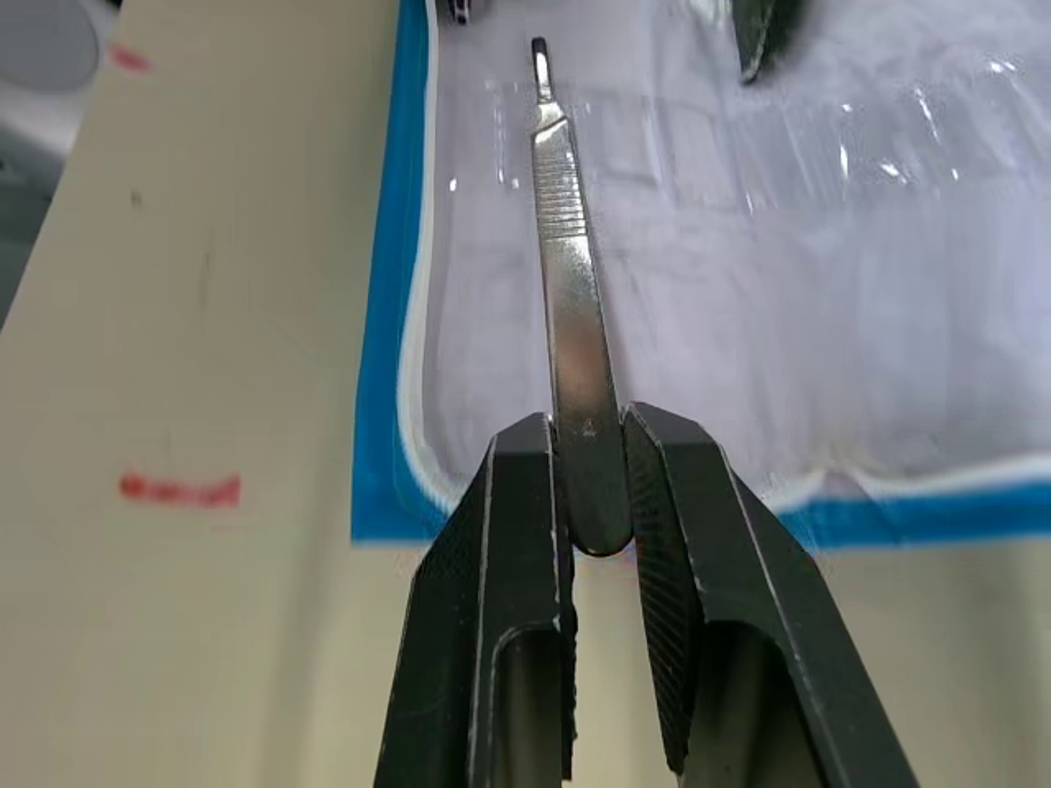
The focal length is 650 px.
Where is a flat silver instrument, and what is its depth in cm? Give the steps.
Location: (567, 279)
Edges: (544, 299), (599, 294)
Size in the image = √((599 - 544)² + (299 - 294)²) = 55 px
Real size ≈ 1.0 cm
Distance from the camera = focal length × real size / size in the image = 650 × 1.0 / 55 = 11.8 cm
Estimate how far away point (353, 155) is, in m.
0.158
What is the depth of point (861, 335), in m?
0.149
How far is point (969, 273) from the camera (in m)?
0.152
